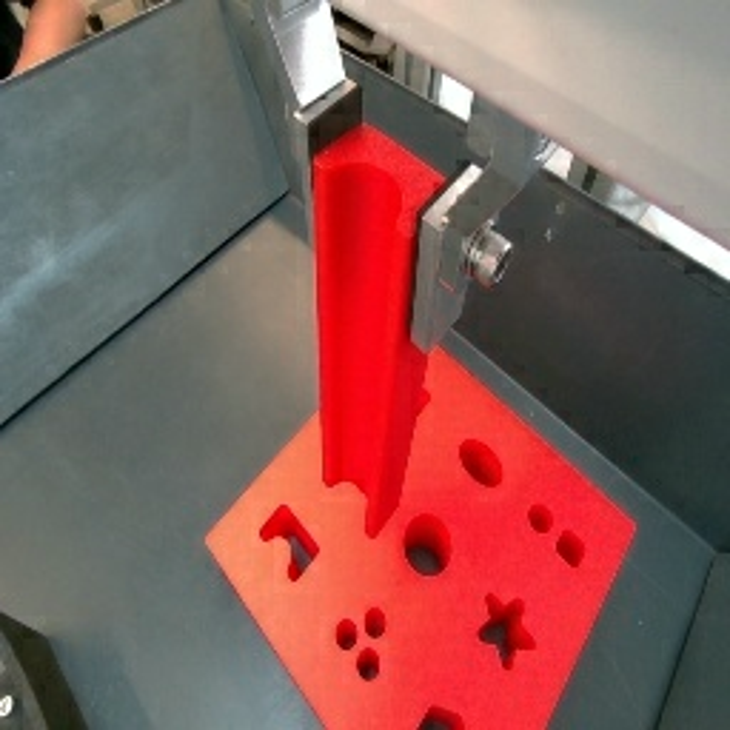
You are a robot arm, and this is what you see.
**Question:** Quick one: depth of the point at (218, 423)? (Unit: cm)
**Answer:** 42.4 centimeters

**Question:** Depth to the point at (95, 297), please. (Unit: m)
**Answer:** 0.464 meters

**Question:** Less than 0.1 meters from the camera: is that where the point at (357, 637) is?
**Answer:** No

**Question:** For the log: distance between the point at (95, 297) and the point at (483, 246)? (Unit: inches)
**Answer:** 18.5 inches

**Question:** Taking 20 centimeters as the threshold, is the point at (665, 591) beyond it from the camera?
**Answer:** Yes

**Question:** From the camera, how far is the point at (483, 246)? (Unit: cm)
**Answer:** 10.8 centimeters

